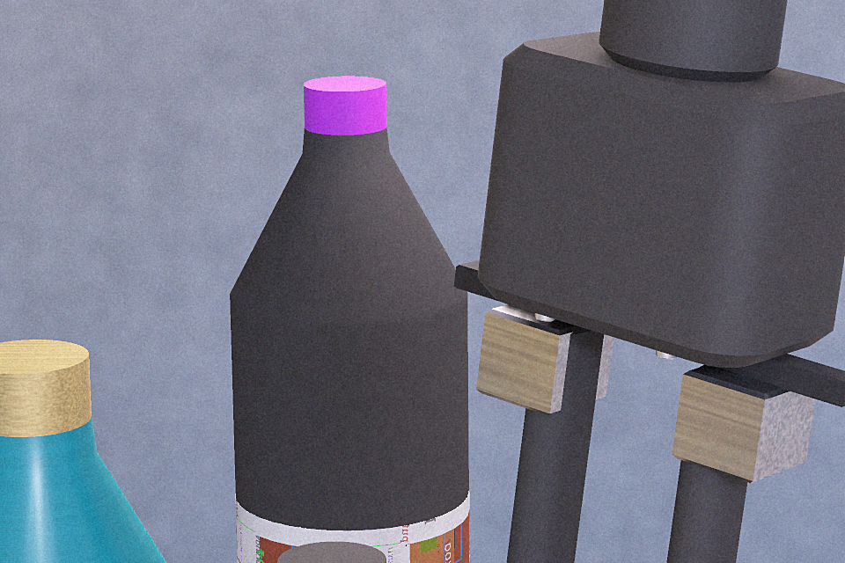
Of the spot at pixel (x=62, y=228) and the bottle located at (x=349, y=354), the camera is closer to the bottle located at (x=349, y=354).
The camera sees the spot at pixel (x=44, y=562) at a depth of 0.69 metres.
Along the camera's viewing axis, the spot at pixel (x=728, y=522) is 0.67 metres out.
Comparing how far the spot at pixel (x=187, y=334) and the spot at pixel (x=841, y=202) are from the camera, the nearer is the spot at pixel (x=841, y=202).
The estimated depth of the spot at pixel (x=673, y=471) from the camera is 3.66 metres.
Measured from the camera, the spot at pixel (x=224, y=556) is 3.78 metres away.
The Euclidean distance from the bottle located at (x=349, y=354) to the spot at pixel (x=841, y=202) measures 0.39 metres.
